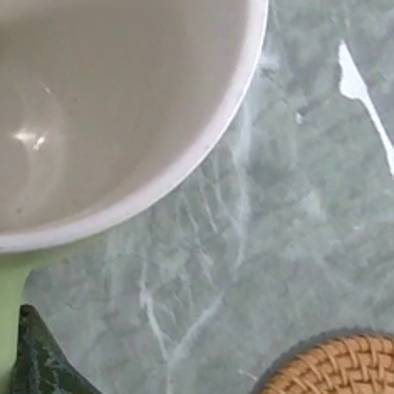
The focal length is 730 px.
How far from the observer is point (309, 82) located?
28.0cm

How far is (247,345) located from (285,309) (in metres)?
0.019

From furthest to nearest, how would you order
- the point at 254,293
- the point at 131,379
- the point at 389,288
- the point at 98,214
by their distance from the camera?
1. the point at 389,288
2. the point at 254,293
3. the point at 131,379
4. the point at 98,214

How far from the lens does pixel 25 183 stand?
164 mm

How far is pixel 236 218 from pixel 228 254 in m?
0.013

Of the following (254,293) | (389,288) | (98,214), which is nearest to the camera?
(98,214)

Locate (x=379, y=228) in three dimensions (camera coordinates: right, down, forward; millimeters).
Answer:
(63, 12, 285)

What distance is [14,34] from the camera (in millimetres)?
157

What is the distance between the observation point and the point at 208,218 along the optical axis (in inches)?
10.18

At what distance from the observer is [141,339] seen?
244 mm

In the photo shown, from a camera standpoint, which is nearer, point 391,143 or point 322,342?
point 322,342

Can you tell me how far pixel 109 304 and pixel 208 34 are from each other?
0.140 m

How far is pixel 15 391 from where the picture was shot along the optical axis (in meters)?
0.102

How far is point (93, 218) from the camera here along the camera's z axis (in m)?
0.098

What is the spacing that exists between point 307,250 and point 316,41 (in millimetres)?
76

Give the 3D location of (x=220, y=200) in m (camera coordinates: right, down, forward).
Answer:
(0.007, 0.001, 0.261)

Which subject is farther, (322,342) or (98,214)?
(322,342)

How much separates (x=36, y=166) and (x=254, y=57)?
7.4 cm

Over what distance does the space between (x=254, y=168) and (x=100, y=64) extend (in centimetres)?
12.5

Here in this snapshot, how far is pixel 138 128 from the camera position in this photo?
137 mm

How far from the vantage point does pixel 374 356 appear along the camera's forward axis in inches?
10.68

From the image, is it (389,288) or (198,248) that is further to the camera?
(389,288)

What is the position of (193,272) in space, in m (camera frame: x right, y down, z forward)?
(-0.002, 0.026, 0.254)
